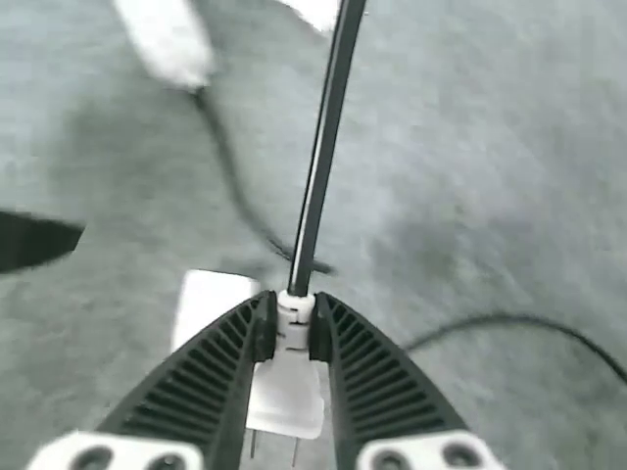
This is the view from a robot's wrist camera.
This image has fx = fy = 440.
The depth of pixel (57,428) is 22.0 centimetres.
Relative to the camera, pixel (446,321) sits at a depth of 22.0 centimetres.
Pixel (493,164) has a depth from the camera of 22.8 centimetres.
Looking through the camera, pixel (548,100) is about 23.2 centimetres away.
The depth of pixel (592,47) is 23.5 centimetres.
